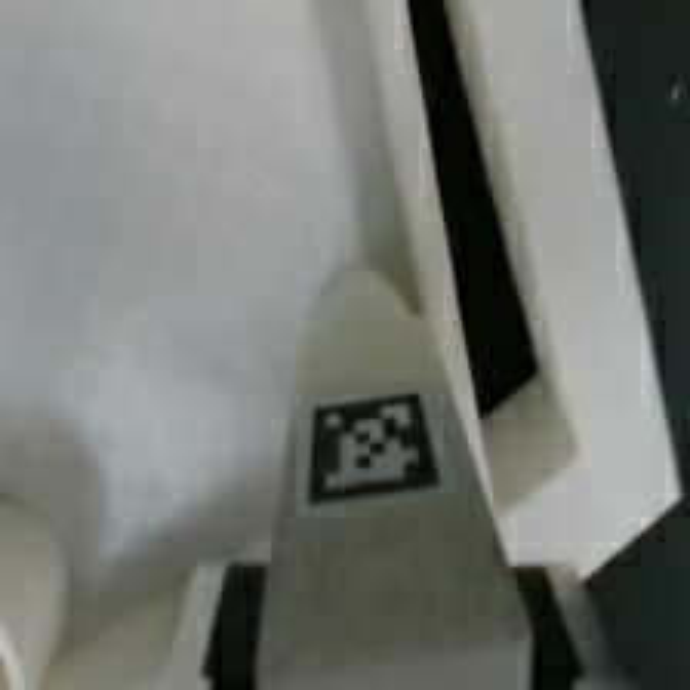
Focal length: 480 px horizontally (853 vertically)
the surface at 383,633 distance to camera:
57 mm
the surface at 512,90 depth:
108 mm
the surface at 170,309 depth from viewpoint:
140 mm
depth of the surface at 365,247:
134 mm
camera range to the surface at 226,284:
139 mm
straight-line distance the surface at 383,633 to the surface at 195,198:
99 mm
the surface at 195,198 camera distance:
134 mm
